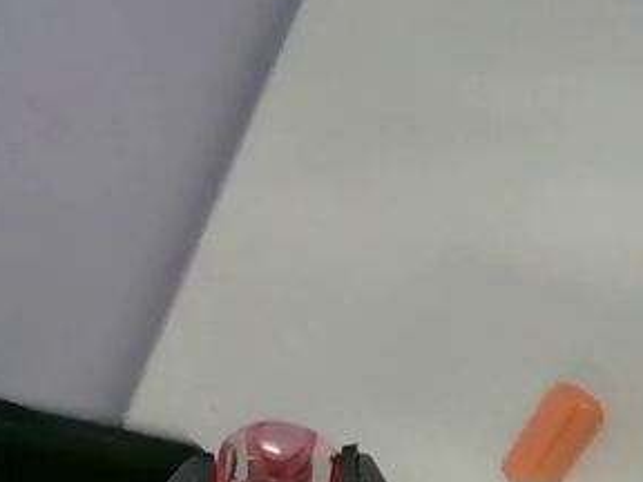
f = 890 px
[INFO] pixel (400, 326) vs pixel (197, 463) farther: Pixel (400, 326)
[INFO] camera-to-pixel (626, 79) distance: 40.5 cm
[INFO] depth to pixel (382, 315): 46.5 cm
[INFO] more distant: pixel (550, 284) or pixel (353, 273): Pixel (353, 273)
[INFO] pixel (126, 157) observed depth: 64.0 cm
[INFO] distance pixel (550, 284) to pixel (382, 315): 10.3 cm
